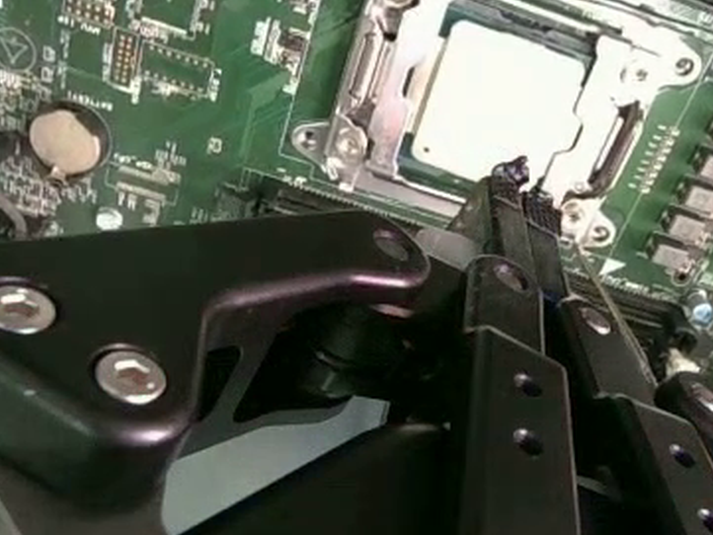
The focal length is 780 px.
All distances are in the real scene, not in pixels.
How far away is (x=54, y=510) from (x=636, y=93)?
0.618 feet

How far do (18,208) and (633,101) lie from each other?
190mm

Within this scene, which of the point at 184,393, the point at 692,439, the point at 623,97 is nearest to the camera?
the point at 184,393

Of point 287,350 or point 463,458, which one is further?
point 287,350

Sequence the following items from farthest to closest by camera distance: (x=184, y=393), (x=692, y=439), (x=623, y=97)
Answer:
(x=623, y=97)
(x=692, y=439)
(x=184, y=393)

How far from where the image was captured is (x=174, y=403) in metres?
0.07

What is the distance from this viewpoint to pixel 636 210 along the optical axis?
0.23 m

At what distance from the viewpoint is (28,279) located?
0.257ft

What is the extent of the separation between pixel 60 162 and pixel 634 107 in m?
0.17

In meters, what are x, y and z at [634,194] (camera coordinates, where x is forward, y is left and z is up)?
(0.230, -0.085, 0.022)

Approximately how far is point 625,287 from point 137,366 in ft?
0.66

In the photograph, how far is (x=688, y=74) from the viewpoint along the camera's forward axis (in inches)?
8.25

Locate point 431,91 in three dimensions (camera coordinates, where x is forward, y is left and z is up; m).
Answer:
(0.214, -0.021, 0.048)

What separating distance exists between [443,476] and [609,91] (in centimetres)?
15.8

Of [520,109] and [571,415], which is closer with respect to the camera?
[571,415]

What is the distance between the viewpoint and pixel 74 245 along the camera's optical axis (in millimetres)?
85

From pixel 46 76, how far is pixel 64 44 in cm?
1.2

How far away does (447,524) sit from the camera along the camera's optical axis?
2.84 inches

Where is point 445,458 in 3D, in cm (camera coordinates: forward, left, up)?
(8.4, -1.0, -2.1)

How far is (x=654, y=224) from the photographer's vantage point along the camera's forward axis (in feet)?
0.77

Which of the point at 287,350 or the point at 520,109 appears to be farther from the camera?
the point at 520,109

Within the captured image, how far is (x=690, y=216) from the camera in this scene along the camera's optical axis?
22.6 cm

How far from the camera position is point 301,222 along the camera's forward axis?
10.8 cm
